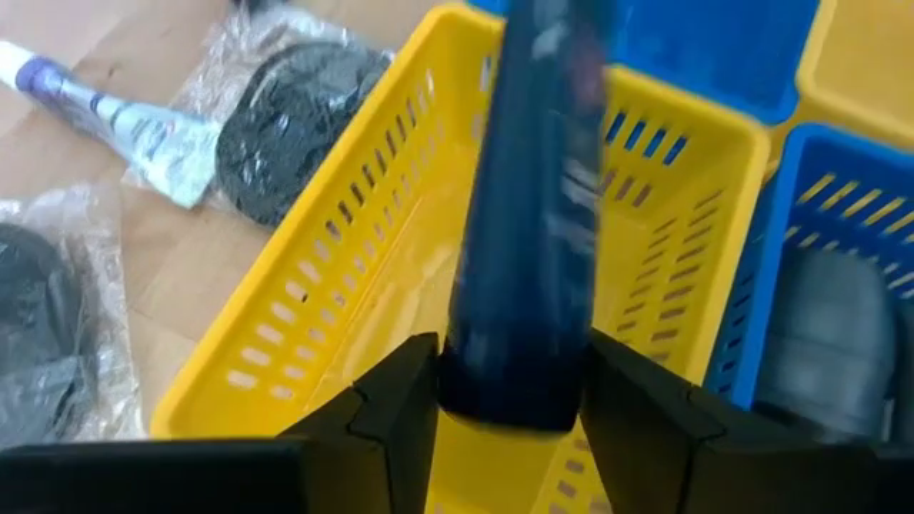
Should the gripper head left in the camera's view if it wants to get sideways closer to the white tube at column 100, row 114? yes
If you ran a tape measure from the lens to each object, which of the dark blue bottle at column 521, row 242 or the white tube at column 100, row 114 would give the smaller reading? the dark blue bottle
Reading the image line by line, starting at the top like a page of text, which of the dark blue bottle at column 521, row 242 or the white tube at column 100, row 114 comes later? the dark blue bottle
From the wrist camera's view, on which side of the gripper, left or right, could another object sit without sharing the white tube at column 100, row 114's side? right
